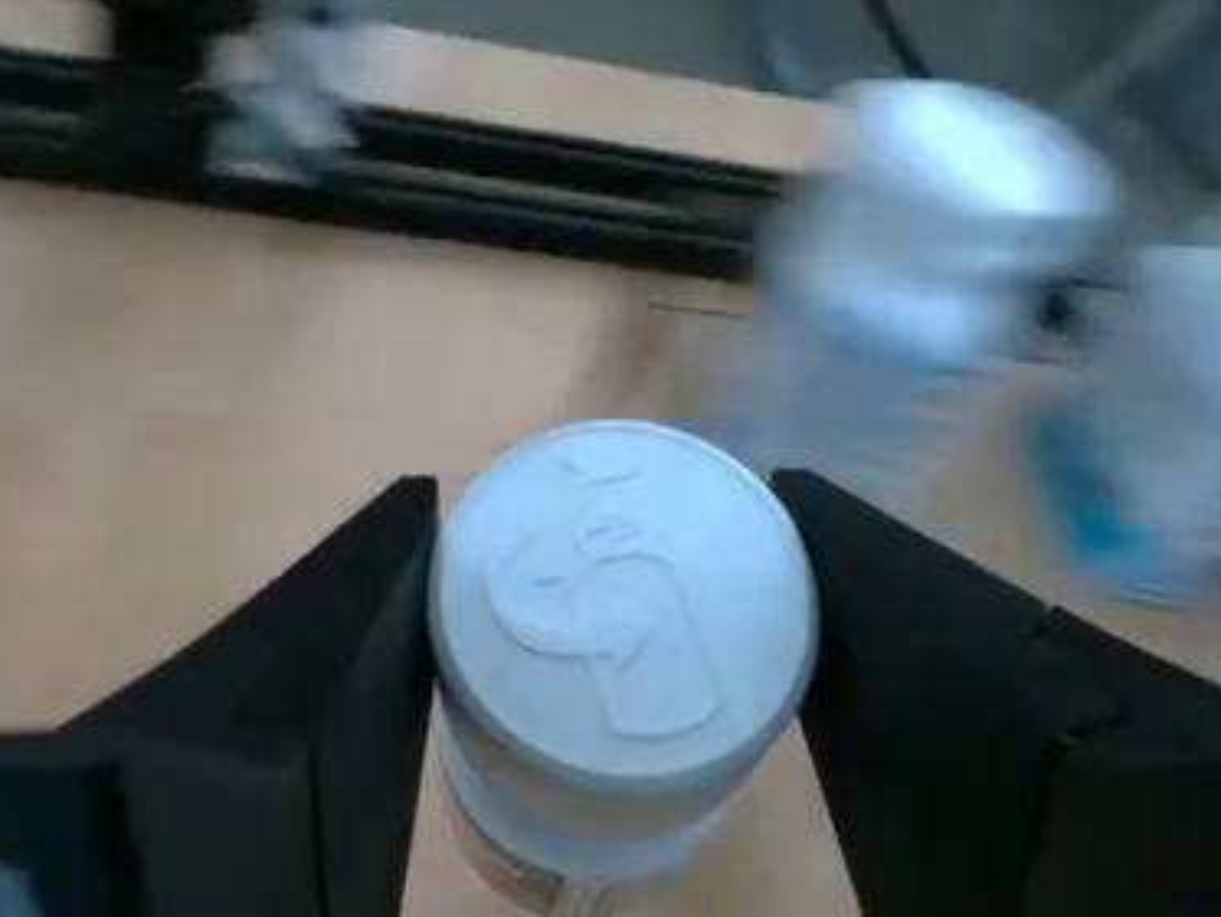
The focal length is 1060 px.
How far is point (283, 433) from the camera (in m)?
0.39
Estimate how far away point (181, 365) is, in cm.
39.8
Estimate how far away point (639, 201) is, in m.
0.51
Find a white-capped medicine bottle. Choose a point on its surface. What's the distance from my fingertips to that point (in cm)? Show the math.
Where the fingertips would meet: at (599, 514), depth ≈ 10.9 cm
White-capped medicine bottle: at (626, 620), depth ≈ 8.7 cm
Forward = object depth - fingertip depth = 8.7 - 10.9 = -2.2 cm
Right of the fingertips ≈ 0.0 cm
Down from the fingertips ≈ 0.5 cm
Straight-line distance = √(forward² + right² + down²) = √((-2.2)² + 0.0² + 0.5²) = 2.3 cm
